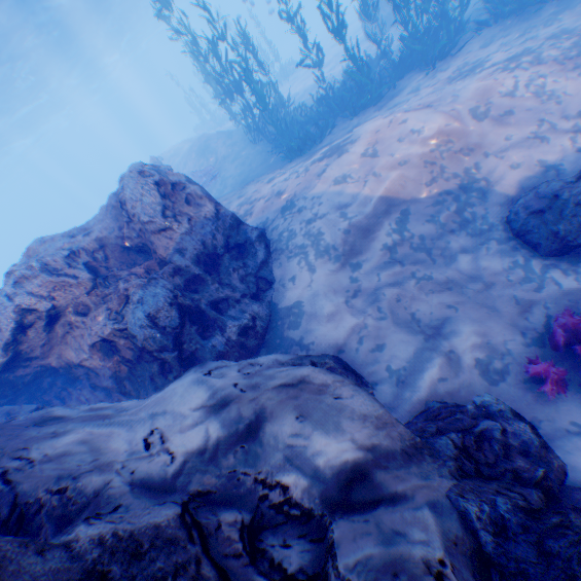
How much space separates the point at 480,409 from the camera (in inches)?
140

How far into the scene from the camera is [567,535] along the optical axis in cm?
224

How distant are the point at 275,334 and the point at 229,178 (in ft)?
40.4

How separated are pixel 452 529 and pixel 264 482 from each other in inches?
58.2

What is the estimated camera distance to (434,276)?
563 cm

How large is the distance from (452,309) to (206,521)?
4.47 meters

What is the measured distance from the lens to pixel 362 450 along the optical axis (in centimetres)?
287

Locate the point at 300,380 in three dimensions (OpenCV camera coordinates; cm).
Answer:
(10, 98, 354)

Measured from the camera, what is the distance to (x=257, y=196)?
9592 mm

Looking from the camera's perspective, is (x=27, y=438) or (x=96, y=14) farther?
(x=96, y=14)

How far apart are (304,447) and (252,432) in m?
0.52

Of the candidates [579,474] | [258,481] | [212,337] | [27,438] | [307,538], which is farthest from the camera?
[212,337]

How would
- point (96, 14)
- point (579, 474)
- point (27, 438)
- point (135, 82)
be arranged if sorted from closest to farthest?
point (27, 438) < point (579, 474) < point (96, 14) < point (135, 82)

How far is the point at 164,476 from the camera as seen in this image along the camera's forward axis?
2776 millimetres

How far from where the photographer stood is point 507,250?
5666 mm

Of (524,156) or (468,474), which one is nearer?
(468,474)

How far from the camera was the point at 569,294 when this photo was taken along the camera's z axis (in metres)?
5.08

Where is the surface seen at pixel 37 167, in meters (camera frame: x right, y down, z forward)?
(-57.05, -27.76, 71.93)

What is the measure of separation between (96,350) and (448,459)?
5.59 meters

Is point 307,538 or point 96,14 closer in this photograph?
point 307,538

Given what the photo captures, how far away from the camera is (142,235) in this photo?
21.3 ft

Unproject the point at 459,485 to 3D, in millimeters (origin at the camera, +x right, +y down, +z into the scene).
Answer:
(1375, 1603, 2738)

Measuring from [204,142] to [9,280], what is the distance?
51.1 ft
